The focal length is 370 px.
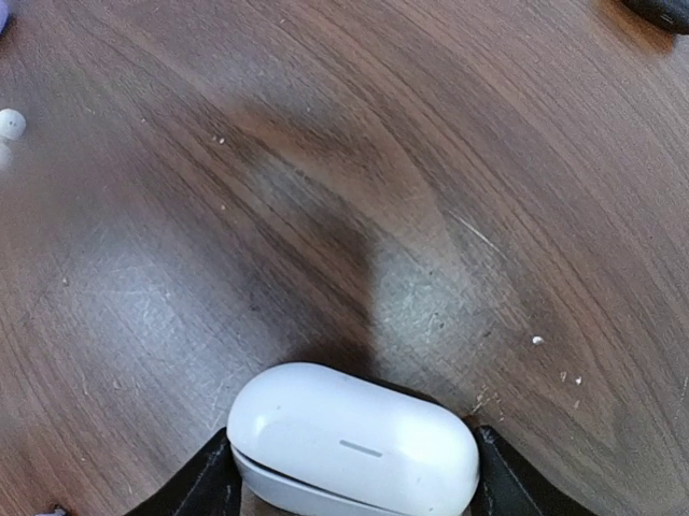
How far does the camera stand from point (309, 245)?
105mm

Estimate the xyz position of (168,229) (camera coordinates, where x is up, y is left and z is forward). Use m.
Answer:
(0.008, 0.058, 0.107)

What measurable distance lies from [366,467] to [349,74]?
0.11 metres

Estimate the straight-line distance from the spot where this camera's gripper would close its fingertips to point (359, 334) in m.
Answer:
0.03

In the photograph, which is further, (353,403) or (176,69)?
(176,69)

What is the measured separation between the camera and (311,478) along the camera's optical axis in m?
0.07

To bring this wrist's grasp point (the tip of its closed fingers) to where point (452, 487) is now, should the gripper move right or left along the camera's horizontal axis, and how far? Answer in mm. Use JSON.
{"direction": "right", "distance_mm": 23}

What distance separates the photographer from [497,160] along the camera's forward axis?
106 mm

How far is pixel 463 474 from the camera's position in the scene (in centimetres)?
7.4

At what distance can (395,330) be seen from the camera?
3.97 inches

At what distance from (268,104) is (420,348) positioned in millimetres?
89

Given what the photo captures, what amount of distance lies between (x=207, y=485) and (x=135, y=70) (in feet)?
0.48

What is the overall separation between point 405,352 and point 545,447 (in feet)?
0.19

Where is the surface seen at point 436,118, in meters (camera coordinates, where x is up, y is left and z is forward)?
(0.043, -0.027, 0.108)

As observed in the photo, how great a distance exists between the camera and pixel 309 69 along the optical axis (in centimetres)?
11.2

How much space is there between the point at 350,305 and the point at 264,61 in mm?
88

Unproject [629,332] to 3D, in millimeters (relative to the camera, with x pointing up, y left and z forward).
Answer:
(-26, -95, 97)

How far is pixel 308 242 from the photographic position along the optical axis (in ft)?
0.34

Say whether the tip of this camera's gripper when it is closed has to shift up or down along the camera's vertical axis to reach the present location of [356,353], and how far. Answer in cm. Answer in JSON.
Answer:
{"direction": "up", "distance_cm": 2.7}

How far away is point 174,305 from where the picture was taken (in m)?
0.10

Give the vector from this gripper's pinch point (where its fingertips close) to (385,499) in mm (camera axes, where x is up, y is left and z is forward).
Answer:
(-2, -7, -20)

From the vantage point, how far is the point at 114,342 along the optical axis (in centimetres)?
10.4

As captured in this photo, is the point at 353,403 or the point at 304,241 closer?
the point at 353,403

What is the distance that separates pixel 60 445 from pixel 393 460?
131 mm

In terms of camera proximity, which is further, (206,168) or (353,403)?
(206,168)
